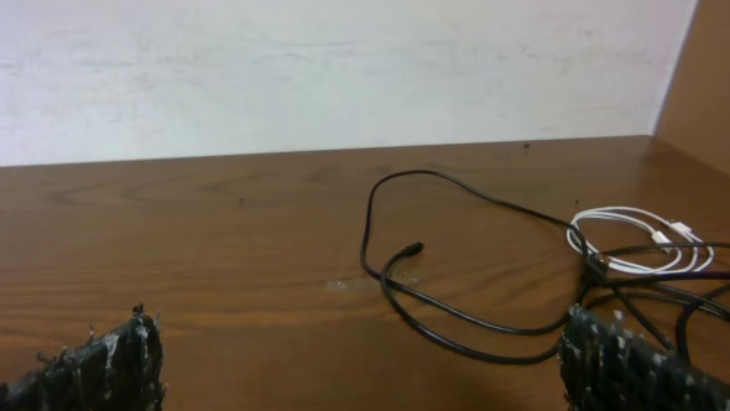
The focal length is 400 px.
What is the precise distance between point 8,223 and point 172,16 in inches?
12.26

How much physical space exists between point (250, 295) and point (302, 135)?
31.3 cm

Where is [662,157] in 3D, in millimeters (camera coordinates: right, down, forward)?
(431, -69, 589)

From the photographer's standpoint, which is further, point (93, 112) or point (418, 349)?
point (93, 112)

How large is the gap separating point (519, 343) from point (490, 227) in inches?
6.14

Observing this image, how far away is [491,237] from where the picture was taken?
0.418 metres

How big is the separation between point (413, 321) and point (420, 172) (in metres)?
0.269

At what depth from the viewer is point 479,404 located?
25.9 centimetres

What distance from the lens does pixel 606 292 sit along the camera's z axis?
0.347 meters

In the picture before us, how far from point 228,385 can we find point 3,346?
0.184 meters

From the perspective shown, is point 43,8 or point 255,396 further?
point 43,8

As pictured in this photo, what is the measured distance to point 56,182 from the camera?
0.522 metres

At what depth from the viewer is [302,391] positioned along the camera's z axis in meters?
0.265

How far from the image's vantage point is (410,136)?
0.621 metres

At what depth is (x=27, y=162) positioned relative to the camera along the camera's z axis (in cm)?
57.0

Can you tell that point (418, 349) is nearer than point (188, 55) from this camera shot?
Yes

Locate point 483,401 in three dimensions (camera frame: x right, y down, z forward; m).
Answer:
(0.076, 0.127, 0.261)

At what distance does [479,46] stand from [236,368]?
1.672 ft

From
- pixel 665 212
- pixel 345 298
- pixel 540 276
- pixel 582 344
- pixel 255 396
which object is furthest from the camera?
pixel 665 212

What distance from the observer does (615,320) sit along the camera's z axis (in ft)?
1.052

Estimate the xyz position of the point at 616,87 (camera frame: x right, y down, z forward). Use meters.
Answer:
(0.384, -0.180, 0.618)

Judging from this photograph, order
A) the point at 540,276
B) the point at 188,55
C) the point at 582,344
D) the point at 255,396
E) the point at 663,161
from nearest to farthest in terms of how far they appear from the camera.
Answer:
1. the point at 582,344
2. the point at 255,396
3. the point at 540,276
4. the point at 188,55
5. the point at 663,161

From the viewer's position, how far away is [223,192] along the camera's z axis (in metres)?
0.499
